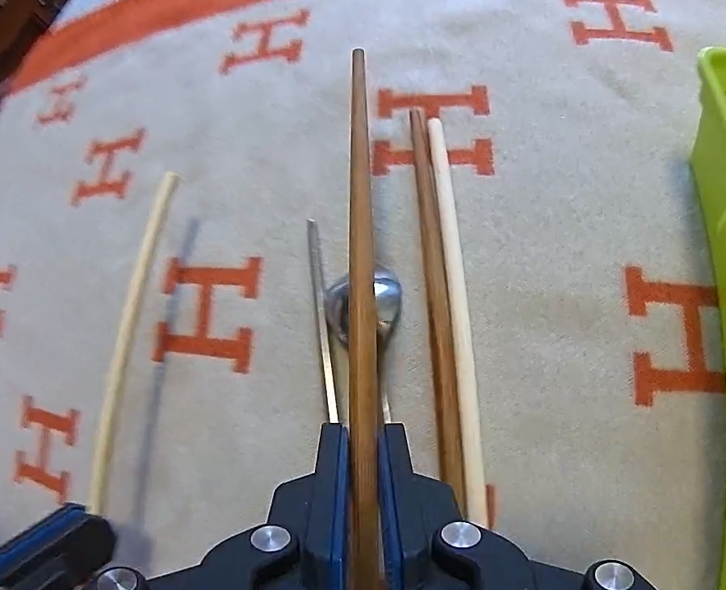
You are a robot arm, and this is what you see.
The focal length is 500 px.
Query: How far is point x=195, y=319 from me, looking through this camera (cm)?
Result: 18.7cm
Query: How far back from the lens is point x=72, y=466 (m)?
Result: 0.182m
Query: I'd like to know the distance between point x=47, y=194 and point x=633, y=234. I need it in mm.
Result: 304mm
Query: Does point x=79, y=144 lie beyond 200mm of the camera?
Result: yes
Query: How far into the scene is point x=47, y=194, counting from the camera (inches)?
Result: 10.0in
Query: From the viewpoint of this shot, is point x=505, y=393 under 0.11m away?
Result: no
